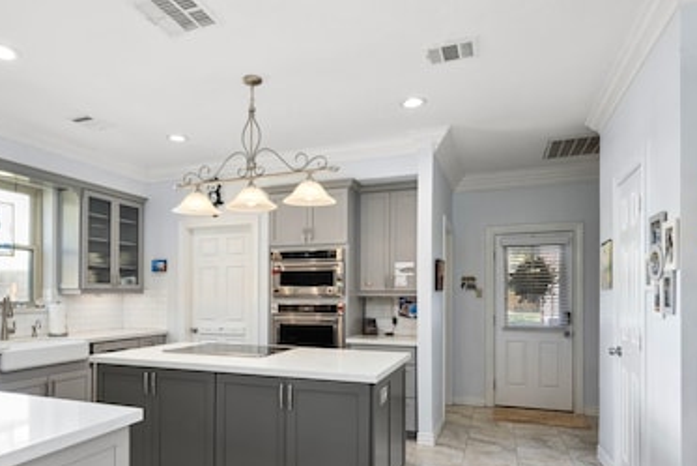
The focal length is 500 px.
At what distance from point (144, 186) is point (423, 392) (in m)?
3.87

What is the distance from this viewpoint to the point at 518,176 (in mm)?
6086

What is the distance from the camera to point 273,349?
3.41 metres

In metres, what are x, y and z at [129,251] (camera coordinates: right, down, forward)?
(-2.49, 0.22, 5.49)

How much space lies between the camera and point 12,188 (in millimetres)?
4488

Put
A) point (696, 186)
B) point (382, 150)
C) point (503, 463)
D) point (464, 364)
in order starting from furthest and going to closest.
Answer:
point (464, 364), point (382, 150), point (503, 463), point (696, 186)

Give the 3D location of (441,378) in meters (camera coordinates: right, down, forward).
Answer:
(0.89, 1.44, 4.89)

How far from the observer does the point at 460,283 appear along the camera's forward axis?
6.20 m

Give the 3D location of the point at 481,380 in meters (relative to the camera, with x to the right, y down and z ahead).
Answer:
(1.55, 1.78, 5.98)

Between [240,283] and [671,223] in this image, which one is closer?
[671,223]

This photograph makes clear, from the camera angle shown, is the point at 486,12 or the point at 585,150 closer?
the point at 486,12

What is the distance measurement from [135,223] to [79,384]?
6.71ft

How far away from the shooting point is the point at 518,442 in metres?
4.44

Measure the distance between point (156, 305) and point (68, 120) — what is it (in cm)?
230

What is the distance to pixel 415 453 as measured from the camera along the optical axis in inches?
159

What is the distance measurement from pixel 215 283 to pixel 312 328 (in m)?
1.29

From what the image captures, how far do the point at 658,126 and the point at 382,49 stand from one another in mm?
1510

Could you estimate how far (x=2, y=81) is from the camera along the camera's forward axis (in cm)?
334

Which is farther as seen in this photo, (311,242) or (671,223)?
(311,242)

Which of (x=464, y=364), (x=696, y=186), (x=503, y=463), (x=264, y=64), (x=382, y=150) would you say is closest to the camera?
(x=696, y=186)

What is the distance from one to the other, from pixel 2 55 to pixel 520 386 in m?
5.73

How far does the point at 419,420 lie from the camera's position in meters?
4.37

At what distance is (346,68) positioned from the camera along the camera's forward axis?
335 centimetres
